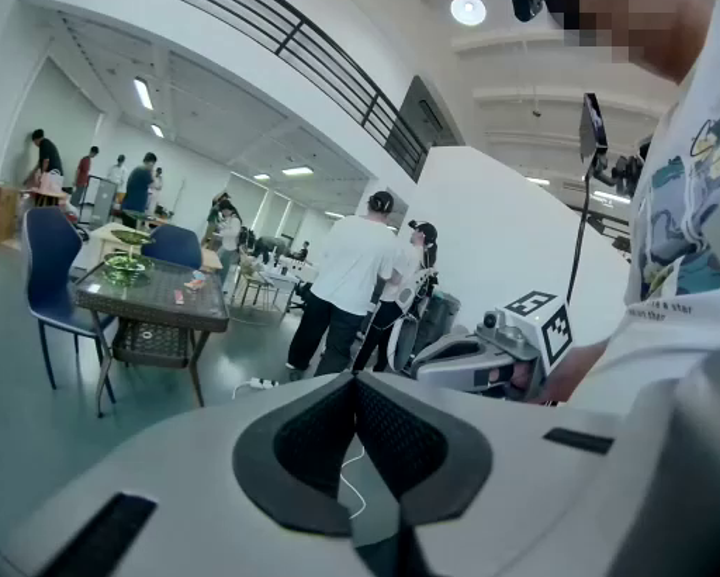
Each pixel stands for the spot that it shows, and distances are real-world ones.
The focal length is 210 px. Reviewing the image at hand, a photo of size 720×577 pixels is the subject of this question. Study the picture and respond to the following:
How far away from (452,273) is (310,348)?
2316mm

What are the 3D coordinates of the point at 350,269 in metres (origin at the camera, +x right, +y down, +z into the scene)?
(-0.065, -0.136, 1.522)

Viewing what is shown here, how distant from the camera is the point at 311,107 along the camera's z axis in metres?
1.954

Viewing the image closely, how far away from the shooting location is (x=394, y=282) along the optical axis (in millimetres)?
1702

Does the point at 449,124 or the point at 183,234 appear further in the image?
the point at 449,124

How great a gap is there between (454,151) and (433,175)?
600 mm

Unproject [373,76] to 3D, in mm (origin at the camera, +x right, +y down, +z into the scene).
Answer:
(251, -3331, 2442)

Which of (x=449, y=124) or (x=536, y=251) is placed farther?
(x=449, y=124)

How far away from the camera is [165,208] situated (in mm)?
4724

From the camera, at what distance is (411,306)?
5.680 ft

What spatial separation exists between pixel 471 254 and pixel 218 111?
192.08 inches

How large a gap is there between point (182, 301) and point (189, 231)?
3.001 ft

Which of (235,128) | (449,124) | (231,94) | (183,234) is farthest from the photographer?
(449,124)

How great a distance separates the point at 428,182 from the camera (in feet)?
11.483

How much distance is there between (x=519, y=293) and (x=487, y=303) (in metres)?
0.446

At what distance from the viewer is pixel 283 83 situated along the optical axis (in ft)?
5.328

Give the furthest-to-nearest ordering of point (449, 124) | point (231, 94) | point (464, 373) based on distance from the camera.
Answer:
point (449, 124) → point (231, 94) → point (464, 373)

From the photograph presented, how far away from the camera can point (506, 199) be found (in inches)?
103.12

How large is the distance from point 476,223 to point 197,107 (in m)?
5.249

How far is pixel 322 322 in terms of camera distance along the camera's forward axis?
5.478 feet

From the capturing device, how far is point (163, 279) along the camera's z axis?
2.722 ft

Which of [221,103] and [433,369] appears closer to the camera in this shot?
[433,369]

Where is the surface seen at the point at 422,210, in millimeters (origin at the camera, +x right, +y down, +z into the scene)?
(1107, -1353, 3502)
